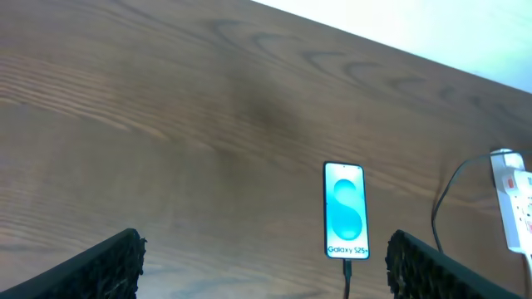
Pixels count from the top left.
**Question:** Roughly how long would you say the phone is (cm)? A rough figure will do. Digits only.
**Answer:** 16

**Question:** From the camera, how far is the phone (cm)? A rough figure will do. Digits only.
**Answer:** 47

